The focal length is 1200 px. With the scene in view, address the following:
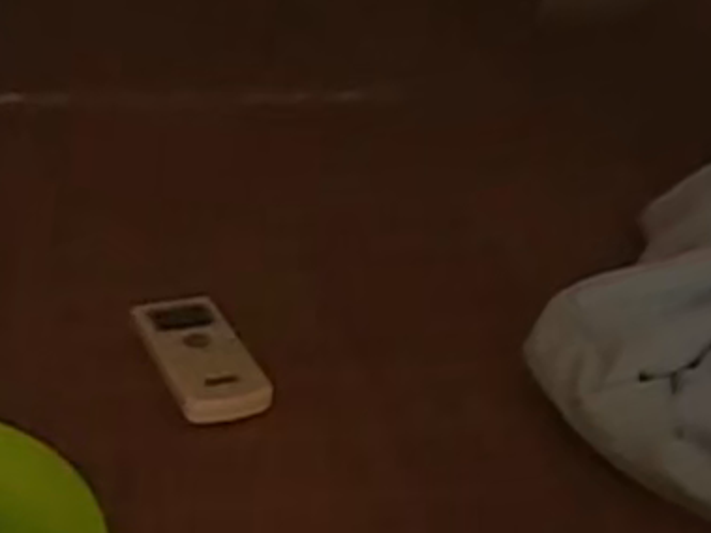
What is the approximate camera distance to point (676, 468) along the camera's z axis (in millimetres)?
681

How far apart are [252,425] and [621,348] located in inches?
8.90

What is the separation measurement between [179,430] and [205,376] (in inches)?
1.70

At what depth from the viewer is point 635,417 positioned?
2.311 feet

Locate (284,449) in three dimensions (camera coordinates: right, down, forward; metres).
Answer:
(-0.043, 0.111, 0.729)

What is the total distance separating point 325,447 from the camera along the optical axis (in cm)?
73.7

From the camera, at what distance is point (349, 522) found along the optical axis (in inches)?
25.39

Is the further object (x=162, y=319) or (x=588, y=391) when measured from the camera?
(x=162, y=319)

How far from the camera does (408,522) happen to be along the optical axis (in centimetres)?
65.1

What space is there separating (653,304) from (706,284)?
0.04 m

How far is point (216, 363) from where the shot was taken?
76.0 cm

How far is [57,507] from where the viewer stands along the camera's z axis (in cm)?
50.3

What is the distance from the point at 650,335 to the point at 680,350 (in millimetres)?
21

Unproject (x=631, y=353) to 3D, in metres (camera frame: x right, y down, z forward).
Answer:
(0.163, 0.052, 0.720)

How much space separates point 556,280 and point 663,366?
81.4 cm

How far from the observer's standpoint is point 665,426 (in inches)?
27.78

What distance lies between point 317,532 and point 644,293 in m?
0.26

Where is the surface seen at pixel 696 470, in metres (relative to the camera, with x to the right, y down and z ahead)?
(0.190, 0.113, 0.681)

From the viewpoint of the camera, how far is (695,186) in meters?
0.96
